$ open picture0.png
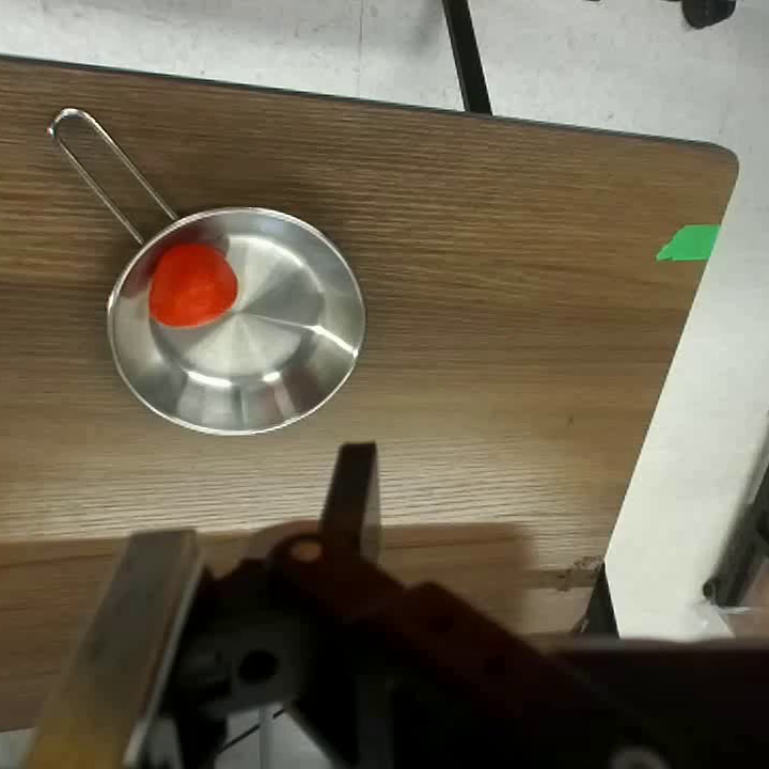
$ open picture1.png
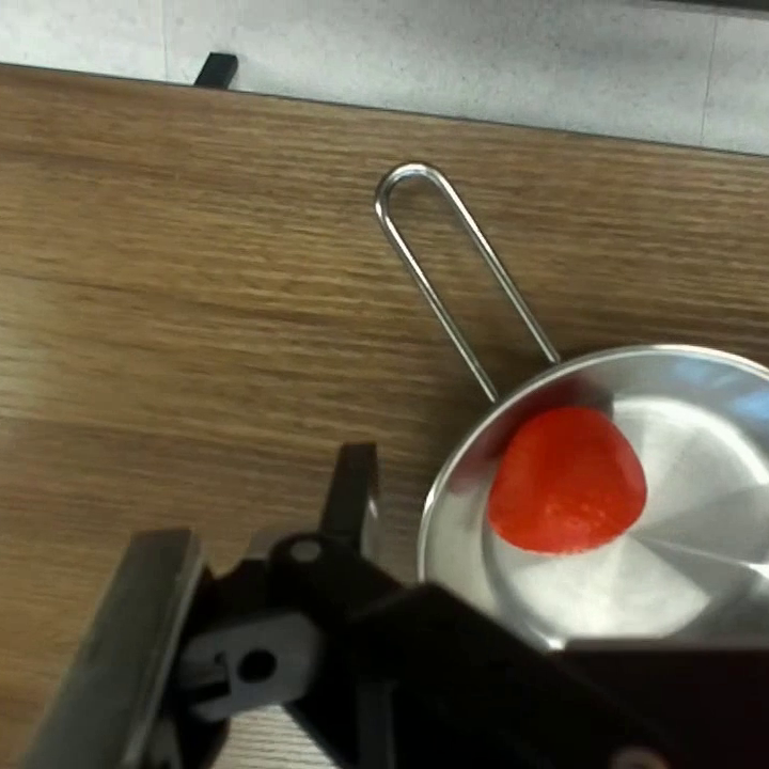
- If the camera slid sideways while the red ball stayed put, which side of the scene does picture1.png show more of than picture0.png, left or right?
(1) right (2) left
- (2) left
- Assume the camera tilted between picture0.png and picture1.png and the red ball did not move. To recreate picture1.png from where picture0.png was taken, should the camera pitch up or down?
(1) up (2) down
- (1) up
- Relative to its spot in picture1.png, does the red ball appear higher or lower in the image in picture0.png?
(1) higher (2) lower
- (1) higher
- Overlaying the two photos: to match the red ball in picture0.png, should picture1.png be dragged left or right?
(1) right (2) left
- (2) left
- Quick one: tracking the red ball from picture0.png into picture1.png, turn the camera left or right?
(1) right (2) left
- (1) right
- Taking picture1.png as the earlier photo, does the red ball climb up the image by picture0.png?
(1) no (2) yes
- (2) yes
